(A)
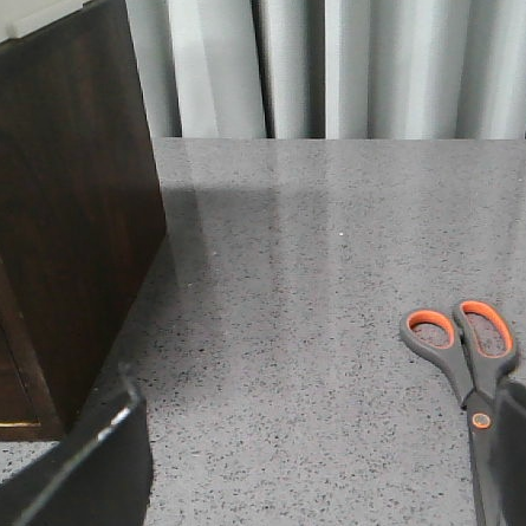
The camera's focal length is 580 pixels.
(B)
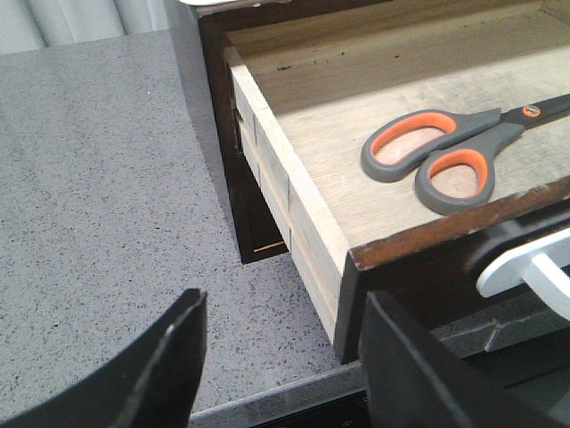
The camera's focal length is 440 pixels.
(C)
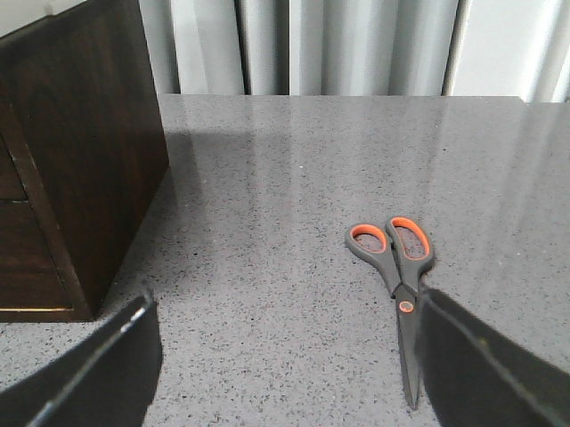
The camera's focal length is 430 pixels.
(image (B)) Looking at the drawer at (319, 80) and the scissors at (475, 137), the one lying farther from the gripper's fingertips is the drawer.
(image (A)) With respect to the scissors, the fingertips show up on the left side of the frame.
